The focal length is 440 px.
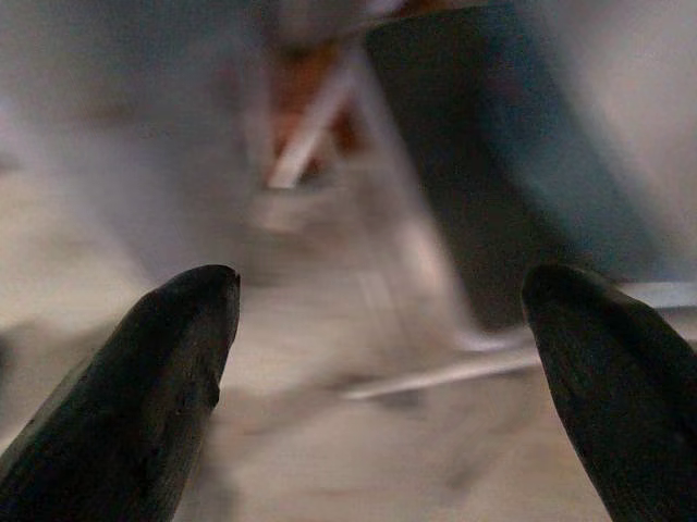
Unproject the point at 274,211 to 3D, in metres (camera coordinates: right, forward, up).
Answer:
(-0.134, 0.821, 0.080)

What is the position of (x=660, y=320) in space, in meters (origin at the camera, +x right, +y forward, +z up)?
(0.050, 0.070, -0.011)

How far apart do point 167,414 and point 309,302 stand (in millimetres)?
725

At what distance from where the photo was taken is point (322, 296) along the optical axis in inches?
31.25

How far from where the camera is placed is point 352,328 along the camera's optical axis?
780 millimetres

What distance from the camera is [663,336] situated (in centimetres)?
6.7

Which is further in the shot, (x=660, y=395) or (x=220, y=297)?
(x=220, y=297)

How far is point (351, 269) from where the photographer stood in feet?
2.67

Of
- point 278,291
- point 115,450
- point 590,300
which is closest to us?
point 115,450

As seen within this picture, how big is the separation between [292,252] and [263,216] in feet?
0.28

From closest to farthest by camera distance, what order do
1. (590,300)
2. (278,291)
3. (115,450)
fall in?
(115,450), (590,300), (278,291)

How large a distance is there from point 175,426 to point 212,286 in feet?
0.09

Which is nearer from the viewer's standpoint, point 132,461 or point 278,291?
point 132,461

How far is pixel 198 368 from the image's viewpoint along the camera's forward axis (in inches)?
3.01

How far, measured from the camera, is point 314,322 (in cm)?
77.5

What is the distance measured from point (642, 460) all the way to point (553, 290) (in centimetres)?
3.2

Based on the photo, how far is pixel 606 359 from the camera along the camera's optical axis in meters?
0.07

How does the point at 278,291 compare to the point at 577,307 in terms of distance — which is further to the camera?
the point at 278,291

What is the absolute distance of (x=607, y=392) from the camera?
0.233 ft

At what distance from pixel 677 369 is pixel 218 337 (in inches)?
2.98

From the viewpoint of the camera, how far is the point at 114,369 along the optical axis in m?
0.06

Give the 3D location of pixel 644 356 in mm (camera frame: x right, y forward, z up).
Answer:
(44, 65, -15)
